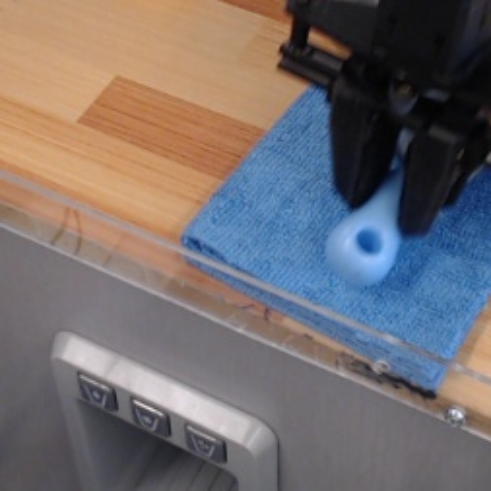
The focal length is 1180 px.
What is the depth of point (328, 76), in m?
0.396
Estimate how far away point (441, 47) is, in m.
0.354
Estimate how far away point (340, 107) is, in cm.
38.6
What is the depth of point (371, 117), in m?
0.384
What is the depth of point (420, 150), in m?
0.375
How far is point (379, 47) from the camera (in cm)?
36.8
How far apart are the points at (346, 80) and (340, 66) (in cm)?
1.2
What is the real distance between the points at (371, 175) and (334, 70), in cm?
4.2
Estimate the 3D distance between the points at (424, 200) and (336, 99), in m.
0.044
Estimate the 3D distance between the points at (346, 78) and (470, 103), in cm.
4.4
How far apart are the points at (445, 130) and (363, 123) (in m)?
0.029
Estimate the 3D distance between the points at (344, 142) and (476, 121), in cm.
4.7
